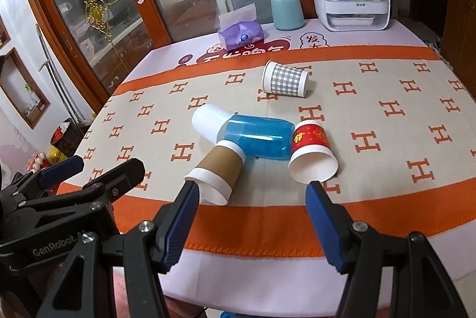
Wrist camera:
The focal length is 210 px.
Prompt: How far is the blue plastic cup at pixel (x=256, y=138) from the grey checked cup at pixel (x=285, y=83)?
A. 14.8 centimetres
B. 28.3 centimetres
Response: A. 14.8 centimetres

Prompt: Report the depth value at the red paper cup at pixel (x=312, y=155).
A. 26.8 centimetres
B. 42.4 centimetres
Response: A. 26.8 centimetres

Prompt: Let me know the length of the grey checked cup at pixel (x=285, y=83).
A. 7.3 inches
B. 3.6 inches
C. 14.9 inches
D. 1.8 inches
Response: B. 3.6 inches

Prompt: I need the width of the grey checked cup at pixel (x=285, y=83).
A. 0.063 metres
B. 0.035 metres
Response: A. 0.063 metres

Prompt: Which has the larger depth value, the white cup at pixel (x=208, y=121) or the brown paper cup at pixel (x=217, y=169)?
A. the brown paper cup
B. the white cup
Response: B. the white cup

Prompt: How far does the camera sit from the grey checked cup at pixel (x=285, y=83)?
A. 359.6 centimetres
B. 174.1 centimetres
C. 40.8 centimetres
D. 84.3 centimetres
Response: C. 40.8 centimetres

